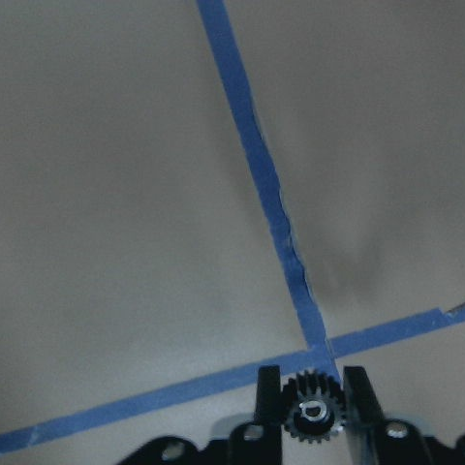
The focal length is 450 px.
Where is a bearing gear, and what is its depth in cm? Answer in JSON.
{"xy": [313, 397], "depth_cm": 13.8}
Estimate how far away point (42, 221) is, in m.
0.189
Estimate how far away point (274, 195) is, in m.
0.186
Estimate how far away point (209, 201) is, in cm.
18.6
